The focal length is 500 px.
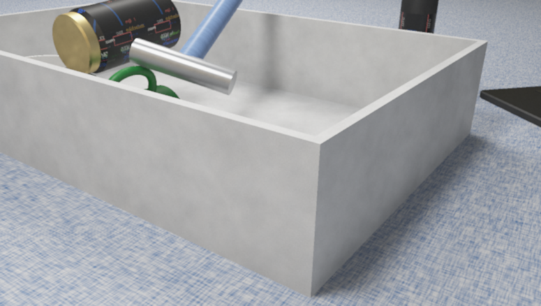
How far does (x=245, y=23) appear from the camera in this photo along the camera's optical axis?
0.80 metres

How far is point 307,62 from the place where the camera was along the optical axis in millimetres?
759

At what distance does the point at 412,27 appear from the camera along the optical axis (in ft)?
2.74

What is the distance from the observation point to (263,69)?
2.660 ft

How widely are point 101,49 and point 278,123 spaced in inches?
9.46

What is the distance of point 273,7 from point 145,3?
3.582 ft

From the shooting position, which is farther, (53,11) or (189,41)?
(53,11)

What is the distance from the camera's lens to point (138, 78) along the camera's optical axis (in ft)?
2.80

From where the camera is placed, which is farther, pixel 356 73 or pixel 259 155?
pixel 356 73

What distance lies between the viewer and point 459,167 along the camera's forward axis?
0.56 metres

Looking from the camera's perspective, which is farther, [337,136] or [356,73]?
[356,73]

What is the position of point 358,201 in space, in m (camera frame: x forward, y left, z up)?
(0.389, -0.068, -0.038)

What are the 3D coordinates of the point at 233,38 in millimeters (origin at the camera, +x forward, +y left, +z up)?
(826, 60, 188)

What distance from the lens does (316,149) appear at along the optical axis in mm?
314

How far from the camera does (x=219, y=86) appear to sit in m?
0.51

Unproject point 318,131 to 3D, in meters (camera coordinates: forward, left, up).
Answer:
(0.647, -0.061, 0.028)

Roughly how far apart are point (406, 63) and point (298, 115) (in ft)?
0.52

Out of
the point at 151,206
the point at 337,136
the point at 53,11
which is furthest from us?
the point at 53,11

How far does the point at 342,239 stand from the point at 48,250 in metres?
0.23

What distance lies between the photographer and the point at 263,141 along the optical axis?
337 mm

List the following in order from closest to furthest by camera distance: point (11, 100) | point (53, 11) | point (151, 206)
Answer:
point (151, 206) < point (11, 100) < point (53, 11)

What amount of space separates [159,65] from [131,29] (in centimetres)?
8.4

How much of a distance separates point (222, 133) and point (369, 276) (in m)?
0.16
